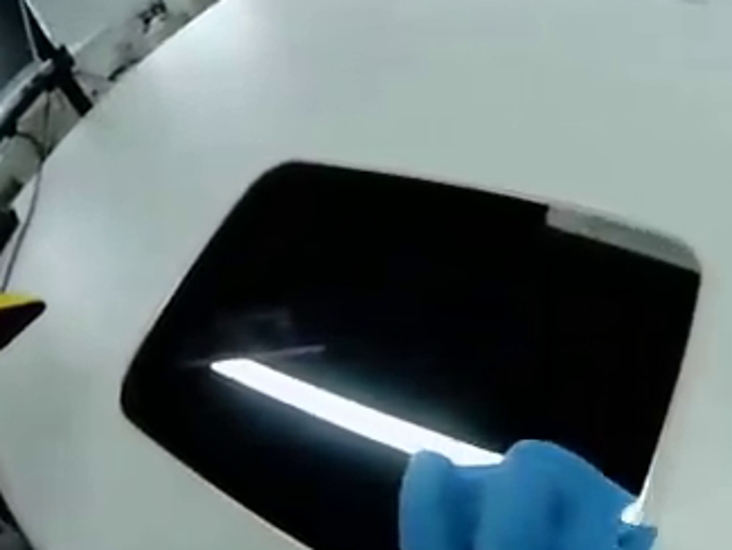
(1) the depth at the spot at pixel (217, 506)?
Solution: 16.2 centimeters
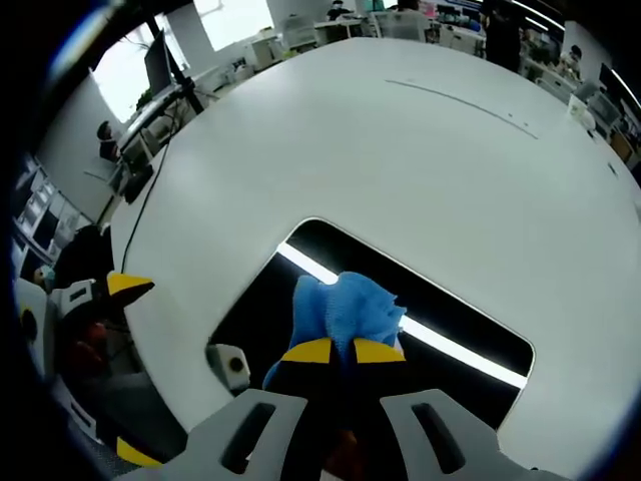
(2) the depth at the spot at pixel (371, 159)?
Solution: 20.2 centimeters
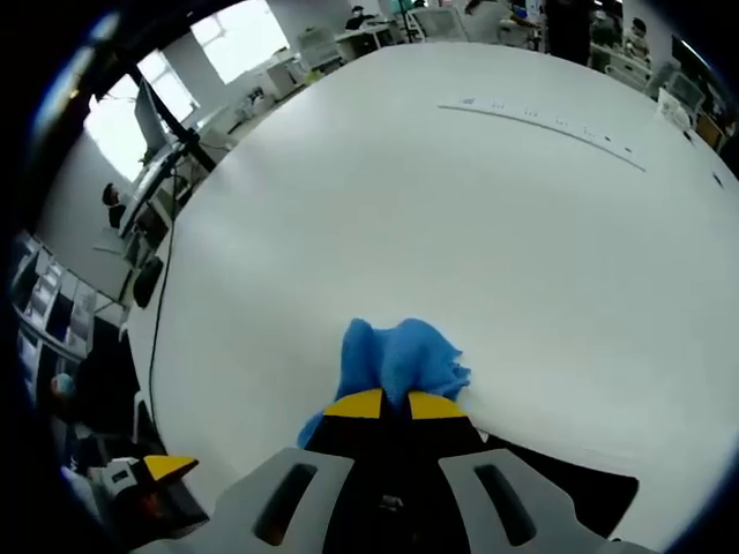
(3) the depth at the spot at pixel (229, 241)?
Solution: 25.1 centimeters
